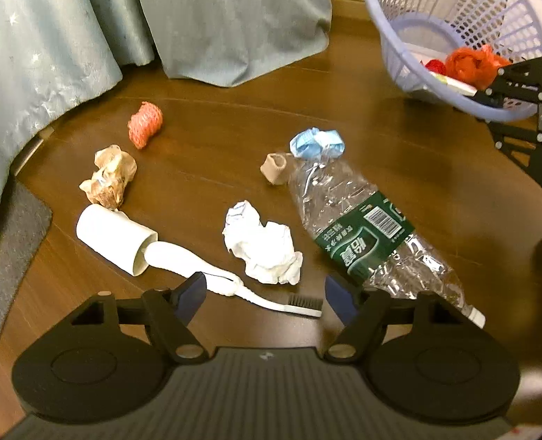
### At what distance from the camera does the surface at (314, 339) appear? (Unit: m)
Approximately 0.193 meters.

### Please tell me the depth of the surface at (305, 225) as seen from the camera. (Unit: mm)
It's roughly 216 millimeters from the lens.

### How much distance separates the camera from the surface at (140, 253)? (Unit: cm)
Maybe 23.7 centimeters.

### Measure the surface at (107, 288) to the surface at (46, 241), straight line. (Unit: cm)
Just about 15.9 centimeters.

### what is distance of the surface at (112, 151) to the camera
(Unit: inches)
I'd estimate 10.3 inches.

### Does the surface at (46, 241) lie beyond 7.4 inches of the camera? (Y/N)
Y.

